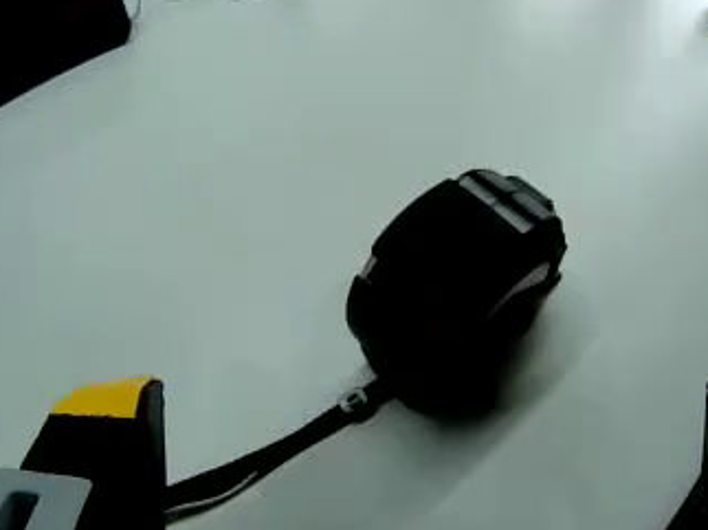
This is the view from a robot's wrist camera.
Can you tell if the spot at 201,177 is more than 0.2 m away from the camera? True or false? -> True
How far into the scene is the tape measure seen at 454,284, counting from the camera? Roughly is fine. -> 0.14 m
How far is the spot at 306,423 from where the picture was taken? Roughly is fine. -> 0.20 m
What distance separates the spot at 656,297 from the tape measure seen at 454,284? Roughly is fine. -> 0.16 m
